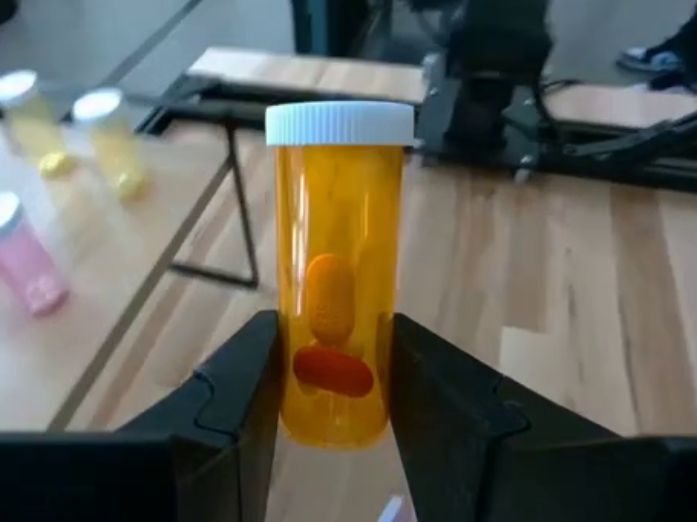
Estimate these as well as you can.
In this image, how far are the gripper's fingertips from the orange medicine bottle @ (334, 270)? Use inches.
1.0

